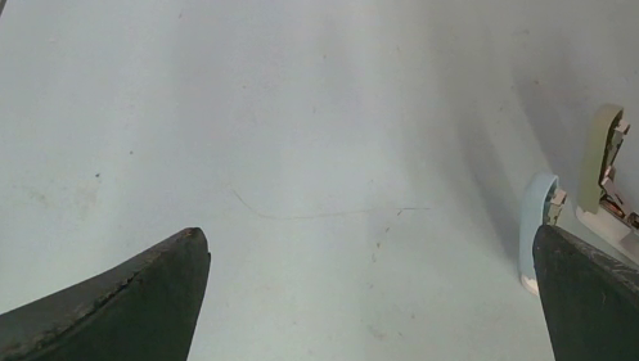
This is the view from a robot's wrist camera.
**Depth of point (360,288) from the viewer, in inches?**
16.8 in.

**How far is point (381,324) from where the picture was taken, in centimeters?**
41.2 cm.

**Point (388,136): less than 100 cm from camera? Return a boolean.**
True

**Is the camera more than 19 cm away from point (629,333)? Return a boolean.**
False

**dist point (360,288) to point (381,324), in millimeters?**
32 mm.

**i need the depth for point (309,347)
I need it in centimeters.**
40.3 cm.

